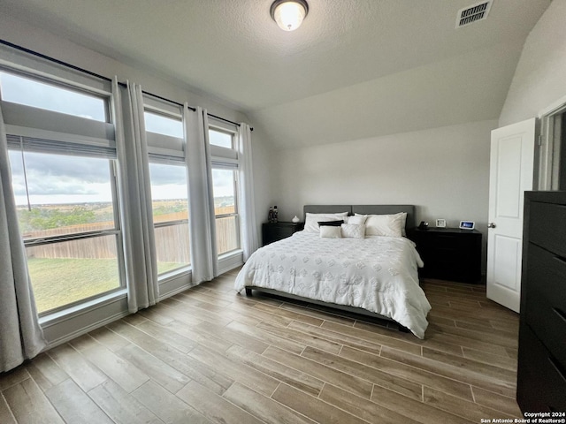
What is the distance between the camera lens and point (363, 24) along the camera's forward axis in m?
2.12

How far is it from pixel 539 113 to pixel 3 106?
5.05 metres

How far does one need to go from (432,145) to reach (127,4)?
436 cm

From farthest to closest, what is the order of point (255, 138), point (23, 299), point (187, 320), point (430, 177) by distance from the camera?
1. point (255, 138)
2. point (430, 177)
3. point (187, 320)
4. point (23, 299)

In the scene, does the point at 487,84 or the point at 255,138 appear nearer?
the point at 487,84

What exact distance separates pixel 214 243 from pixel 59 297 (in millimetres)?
1836

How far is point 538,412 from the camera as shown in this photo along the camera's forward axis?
1144 mm

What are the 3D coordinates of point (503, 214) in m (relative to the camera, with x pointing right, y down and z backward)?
(2.56, 0.03, -2.59)

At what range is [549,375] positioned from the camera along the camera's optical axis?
3.44 ft

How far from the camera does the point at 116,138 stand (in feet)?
8.18

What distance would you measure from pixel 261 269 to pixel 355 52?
9.26ft

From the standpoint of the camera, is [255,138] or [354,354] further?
[255,138]

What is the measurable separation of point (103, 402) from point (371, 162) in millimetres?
4629

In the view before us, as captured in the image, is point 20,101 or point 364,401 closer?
point 364,401

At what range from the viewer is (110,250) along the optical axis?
2662 mm

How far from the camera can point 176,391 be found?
1579 mm

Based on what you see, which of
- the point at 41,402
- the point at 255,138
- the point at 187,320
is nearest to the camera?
the point at 41,402

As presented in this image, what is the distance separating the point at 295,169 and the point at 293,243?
2.25 m

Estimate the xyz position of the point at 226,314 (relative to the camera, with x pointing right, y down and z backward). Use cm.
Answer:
(-65, 119, -261)

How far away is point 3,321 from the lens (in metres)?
1.79

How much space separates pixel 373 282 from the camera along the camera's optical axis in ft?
7.43

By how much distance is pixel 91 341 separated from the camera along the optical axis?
218 centimetres

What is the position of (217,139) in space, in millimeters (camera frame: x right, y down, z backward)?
(-1177, -1321, -4051)
